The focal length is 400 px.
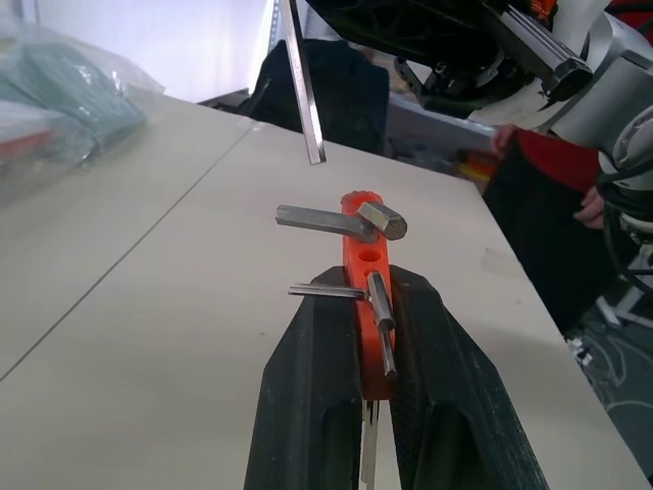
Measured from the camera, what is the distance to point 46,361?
0.21 m

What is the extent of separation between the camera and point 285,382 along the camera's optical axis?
0.06 m

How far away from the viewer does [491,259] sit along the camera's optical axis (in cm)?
45.7

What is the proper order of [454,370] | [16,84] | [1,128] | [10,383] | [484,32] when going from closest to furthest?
[454,370], [484,32], [10,383], [1,128], [16,84]

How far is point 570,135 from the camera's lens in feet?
0.69

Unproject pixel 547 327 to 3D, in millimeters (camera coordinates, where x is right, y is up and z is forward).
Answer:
(205, -75, 372)

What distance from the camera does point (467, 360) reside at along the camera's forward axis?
65 millimetres

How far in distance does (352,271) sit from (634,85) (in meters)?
0.19

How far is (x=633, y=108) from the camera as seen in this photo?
0.20m

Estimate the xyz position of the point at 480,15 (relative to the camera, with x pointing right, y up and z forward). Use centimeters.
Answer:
(4.9, 7.4, 12.8)

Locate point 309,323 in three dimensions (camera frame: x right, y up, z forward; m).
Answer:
(-0.003, -0.013, 0.069)

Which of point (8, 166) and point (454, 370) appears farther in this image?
point (8, 166)

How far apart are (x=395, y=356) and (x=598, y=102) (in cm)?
19.5

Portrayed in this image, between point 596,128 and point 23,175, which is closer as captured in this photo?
point 596,128

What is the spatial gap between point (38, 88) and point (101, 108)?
5.6 centimetres

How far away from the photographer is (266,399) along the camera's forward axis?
6.1 centimetres

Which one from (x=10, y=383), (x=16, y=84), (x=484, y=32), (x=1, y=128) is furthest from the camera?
(x=16, y=84)

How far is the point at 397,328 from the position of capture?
73 mm

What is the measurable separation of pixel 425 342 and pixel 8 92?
456 mm

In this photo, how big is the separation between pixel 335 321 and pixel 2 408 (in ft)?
0.67

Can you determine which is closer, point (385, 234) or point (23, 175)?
point (385, 234)

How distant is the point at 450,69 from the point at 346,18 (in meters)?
0.05

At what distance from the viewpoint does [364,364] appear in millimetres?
70
